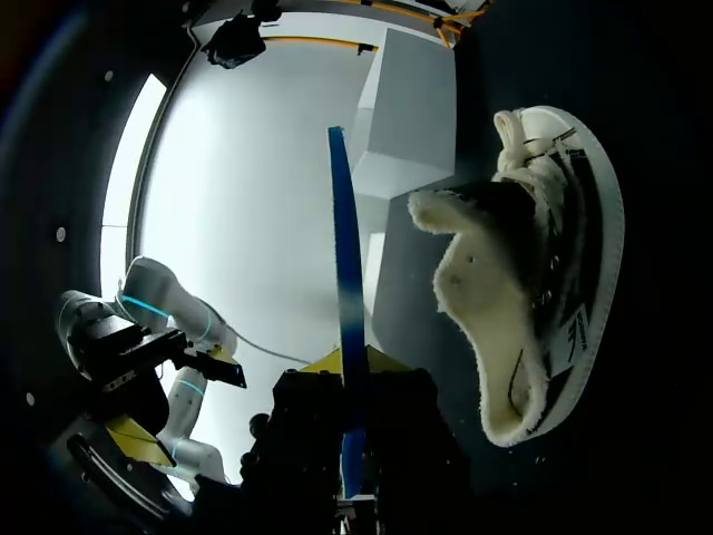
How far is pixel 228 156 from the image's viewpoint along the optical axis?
1.28 m

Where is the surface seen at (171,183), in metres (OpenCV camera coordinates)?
(-1.343, -0.587, 1.217)

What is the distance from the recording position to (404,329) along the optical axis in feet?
1.49

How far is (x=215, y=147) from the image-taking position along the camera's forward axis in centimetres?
126.1

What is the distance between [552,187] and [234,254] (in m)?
1.56

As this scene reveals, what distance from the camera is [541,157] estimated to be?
0.10 meters

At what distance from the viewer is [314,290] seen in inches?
57.52

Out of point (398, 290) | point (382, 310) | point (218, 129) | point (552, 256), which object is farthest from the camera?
point (218, 129)

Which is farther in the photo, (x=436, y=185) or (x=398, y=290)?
(x=398, y=290)

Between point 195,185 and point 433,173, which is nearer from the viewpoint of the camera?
point 433,173

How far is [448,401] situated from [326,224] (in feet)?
4.26

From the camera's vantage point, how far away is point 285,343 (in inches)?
57.97

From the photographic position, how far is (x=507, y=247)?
3.17 inches

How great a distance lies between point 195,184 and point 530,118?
174.7 centimetres

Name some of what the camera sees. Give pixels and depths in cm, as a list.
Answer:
- fleece-lined shoe (535, 291): 7.5 cm
- insole (347, 279): 8.8 cm

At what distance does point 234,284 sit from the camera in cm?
138.5

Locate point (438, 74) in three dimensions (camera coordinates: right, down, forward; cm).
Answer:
(14.0, -33.4, 29.3)

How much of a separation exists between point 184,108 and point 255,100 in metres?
0.69
